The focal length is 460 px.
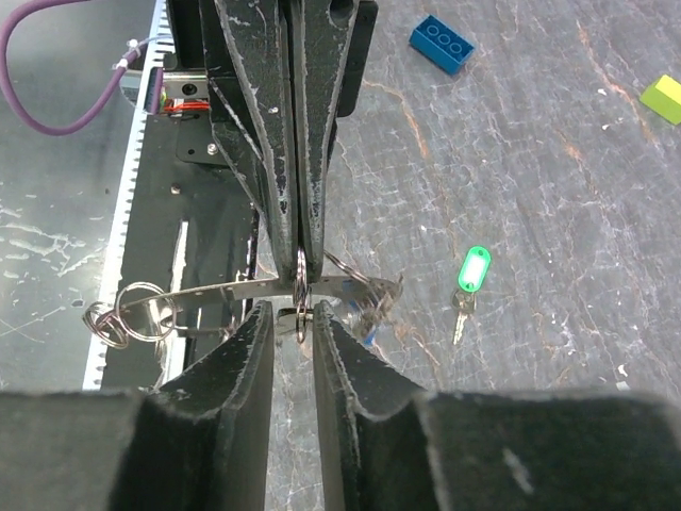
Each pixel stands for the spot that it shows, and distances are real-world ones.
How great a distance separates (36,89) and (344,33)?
431 mm

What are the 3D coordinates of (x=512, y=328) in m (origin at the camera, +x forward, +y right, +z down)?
(0.447, 0.160, 0.068)

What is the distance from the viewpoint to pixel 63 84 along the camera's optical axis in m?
0.433

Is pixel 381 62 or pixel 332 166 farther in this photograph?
pixel 381 62

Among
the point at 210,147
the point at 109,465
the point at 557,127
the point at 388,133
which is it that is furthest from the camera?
the point at 557,127

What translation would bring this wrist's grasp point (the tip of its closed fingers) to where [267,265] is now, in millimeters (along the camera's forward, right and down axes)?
(272, -52, -8)

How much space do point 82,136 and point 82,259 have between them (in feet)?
0.408

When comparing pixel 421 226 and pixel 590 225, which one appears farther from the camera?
pixel 590 225

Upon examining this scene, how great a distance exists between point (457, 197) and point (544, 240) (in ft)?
0.319

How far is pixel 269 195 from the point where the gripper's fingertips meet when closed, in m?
0.039

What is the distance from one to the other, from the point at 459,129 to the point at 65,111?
40.3 cm

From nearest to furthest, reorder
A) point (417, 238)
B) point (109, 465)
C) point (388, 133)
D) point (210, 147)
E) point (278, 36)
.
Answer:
point (109, 465), point (278, 36), point (210, 147), point (417, 238), point (388, 133)

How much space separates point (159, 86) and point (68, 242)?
18.3 cm

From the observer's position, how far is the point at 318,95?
0.137m

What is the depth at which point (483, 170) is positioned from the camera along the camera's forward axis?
1.622ft

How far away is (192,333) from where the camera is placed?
0.389 meters

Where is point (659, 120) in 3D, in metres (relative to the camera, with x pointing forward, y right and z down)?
(0.558, 0.362, -0.154)

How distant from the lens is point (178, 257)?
403mm

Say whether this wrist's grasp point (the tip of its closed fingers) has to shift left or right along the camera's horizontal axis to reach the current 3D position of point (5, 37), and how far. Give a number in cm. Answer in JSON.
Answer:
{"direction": "left", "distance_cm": 21.3}

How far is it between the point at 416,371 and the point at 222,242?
0.210 metres

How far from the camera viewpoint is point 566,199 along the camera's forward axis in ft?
1.647

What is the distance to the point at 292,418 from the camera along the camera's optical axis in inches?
15.16

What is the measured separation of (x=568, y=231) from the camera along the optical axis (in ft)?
1.609

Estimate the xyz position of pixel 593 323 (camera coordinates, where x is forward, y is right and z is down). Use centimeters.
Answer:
(46.4, 24.2, 6.5)

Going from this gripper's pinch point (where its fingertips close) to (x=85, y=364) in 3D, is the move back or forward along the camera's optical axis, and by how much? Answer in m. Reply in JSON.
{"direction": "forward", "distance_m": 0.214}

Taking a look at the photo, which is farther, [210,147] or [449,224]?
[449,224]

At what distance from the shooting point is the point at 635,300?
1.575 ft
